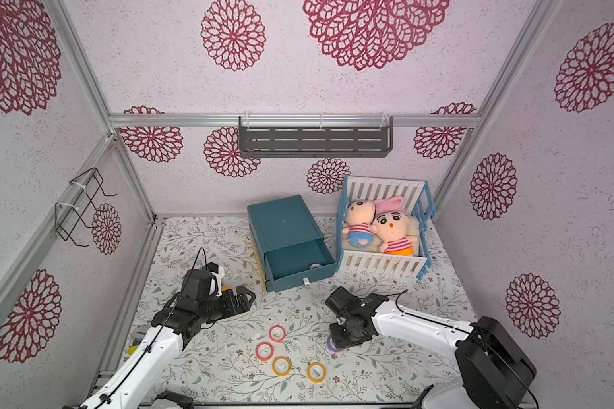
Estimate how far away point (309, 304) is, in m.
0.989
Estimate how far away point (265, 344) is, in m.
0.888
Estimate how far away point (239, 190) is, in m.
1.190
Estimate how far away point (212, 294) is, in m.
0.711
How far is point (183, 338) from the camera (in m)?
0.569
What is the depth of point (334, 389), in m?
0.815
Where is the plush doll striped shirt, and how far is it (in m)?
(391, 228), 1.006 m
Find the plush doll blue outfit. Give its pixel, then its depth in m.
(361, 215), 1.048 m
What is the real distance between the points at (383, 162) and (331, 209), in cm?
28.0
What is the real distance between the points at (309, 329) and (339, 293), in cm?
26.3
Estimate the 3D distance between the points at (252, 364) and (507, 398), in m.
0.605
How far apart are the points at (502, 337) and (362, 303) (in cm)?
25.3
